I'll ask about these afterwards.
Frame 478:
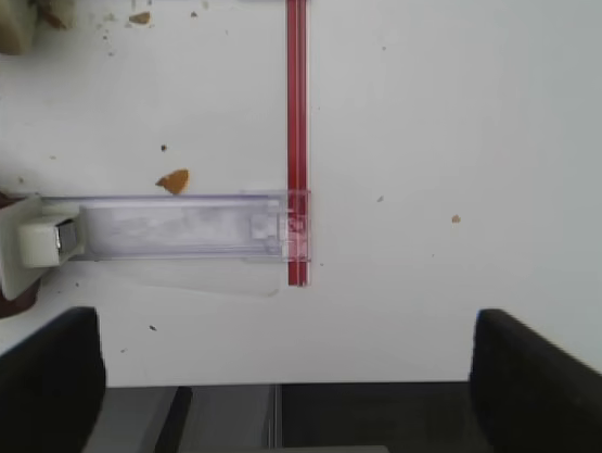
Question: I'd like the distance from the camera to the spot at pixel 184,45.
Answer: 10.3 inches

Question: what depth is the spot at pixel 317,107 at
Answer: 10.7 inches

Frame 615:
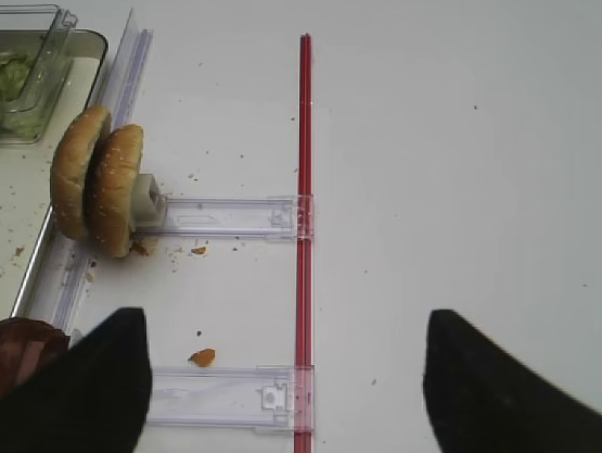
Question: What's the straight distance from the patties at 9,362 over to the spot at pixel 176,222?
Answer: 6.2 inches

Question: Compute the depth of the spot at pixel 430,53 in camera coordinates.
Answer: 20.6 inches

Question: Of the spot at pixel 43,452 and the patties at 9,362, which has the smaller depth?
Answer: The spot at pixel 43,452

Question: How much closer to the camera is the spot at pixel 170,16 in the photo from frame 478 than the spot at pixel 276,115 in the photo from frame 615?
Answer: 8.4 inches

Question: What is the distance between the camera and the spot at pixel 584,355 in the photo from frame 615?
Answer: 13.9 inches

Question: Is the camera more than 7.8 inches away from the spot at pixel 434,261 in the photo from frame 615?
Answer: Yes

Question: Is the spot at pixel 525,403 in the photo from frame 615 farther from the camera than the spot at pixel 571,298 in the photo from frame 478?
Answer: No

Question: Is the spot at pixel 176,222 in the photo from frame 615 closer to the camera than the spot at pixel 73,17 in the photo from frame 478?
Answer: No

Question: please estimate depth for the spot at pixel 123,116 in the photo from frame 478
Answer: 10.5 inches

